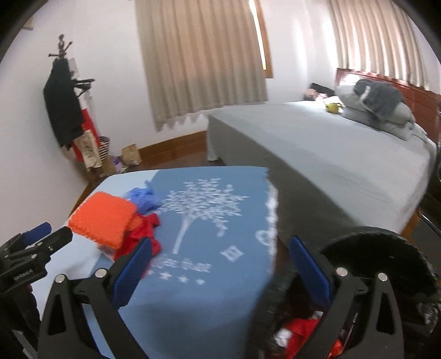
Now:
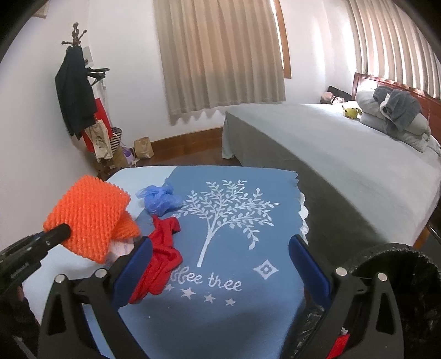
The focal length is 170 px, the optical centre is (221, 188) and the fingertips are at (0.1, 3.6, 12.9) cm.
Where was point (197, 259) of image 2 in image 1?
[174, 247]
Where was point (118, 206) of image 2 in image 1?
[111, 209]
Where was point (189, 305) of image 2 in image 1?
[166, 286]
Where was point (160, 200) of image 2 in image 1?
[142, 200]
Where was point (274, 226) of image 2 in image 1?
[242, 216]
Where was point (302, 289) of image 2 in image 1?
[269, 270]
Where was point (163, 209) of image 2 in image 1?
[146, 207]
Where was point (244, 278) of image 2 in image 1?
[212, 261]
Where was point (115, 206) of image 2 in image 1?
[109, 209]
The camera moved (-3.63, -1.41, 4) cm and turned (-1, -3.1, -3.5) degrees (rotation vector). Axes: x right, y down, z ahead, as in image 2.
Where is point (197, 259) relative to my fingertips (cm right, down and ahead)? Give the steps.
In image 1: (174, 247)
Lens distortion: small
Without the rotation = (174, 247) rotated by (1, 3.1, 3.5) degrees = (181, 240)
Disparity in y = 240 − 259 = -19 px
Pixels from centre = 240 − 188 = 52 px
Depth = (focal length × move down − pixels from centre × move ahead) / disparity = (170 × (-1.41) − 52 × 4) / (-19) = (-239.7 − 208) / (-19) = -447.7 / (-19) = 23.6 cm
Right of the camera ≈ -3.5 cm
Down from the camera ≈ 10.5 cm
Offset = (right, down, depth) − fingertips = (-3.5, 10.5, 23.6) − (0.1, 3.6, 12.9) = (-3.6, 6.9, 10.7) cm
If I closed now, would that point be between the fingertips? no
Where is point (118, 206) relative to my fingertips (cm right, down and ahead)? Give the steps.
In image 1: (111, 209)
Lens distortion: too large to triangulate
Estimated depth ≈ 22.1 cm
Right of the camera ≈ -15.3 cm
Down from the camera ≈ 2.7 cm
Offset = (right, down, depth) − fingertips = (-15.3, 2.7, 22.1) − (0.1, 3.6, 12.9) = (-15.4, -0.9, 9.2) cm
If I closed now, would that point be between the fingertips? no
